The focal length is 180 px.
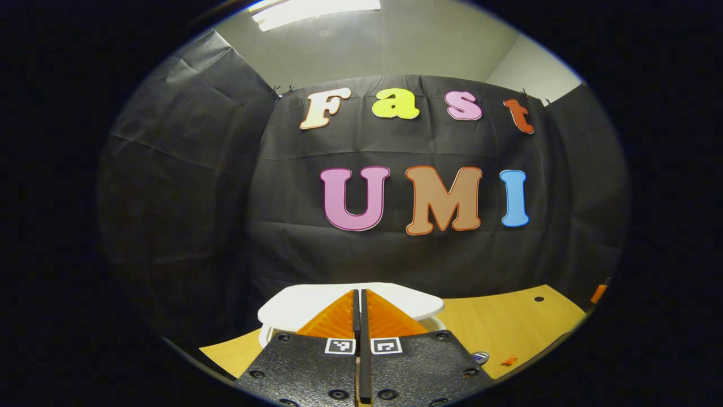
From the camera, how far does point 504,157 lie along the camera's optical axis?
590 mm

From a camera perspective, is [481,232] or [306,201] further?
[306,201]

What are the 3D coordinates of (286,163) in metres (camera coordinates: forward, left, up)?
(0.809, 0.374, 0.239)

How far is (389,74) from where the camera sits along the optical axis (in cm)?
81.8

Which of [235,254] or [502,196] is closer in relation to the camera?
[502,196]

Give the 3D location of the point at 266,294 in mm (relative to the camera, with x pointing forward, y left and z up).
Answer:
(817, 557, -594)

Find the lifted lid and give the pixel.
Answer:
(308,301)

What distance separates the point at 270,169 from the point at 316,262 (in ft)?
1.888

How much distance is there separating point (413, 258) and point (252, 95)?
3.921 feet

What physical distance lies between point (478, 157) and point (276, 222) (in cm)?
99.0

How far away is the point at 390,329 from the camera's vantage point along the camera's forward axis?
0.267 feet

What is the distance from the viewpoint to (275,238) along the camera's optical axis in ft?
2.627

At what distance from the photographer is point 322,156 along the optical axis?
0.770 meters

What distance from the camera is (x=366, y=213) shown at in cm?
71.2

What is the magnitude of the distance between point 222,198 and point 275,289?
24.11 inches

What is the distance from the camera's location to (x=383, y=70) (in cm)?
83.1

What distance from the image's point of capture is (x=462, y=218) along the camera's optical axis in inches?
25.14

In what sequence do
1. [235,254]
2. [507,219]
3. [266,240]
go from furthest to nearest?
[266,240] > [235,254] > [507,219]

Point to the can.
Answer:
(480, 356)
